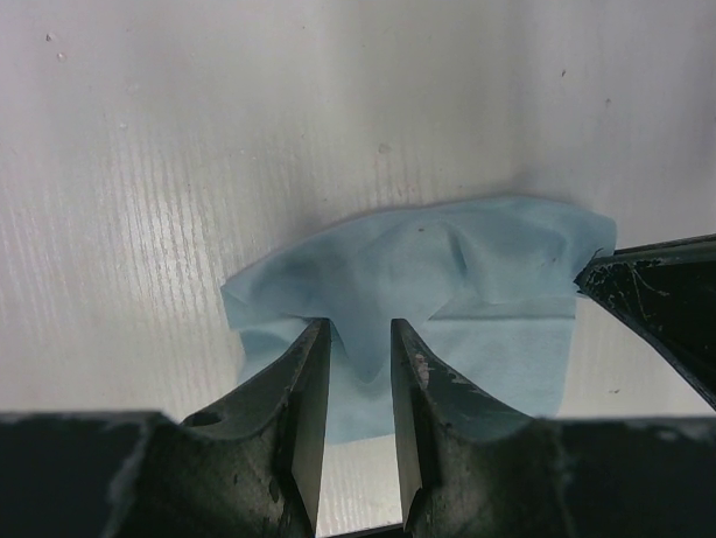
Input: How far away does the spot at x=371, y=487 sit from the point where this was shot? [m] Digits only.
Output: 0.18
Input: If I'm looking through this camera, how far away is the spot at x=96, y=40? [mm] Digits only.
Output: 137
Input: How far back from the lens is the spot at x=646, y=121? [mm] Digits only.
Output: 166
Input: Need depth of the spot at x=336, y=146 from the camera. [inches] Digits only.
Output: 6
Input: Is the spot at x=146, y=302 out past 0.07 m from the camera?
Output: Yes
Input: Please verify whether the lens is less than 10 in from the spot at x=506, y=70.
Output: Yes
